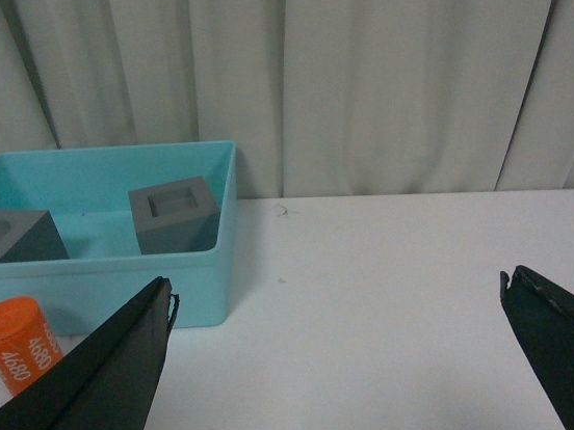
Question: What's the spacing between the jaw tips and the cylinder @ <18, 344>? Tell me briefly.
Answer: From the end effector fingertips to the cylinder @ <18, 344> it is 32.6cm.

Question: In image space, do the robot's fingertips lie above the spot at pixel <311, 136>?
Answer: No.

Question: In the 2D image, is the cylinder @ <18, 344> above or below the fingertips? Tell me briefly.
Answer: In the 2D image, the cylinder @ <18, 344> is below the fingertips.

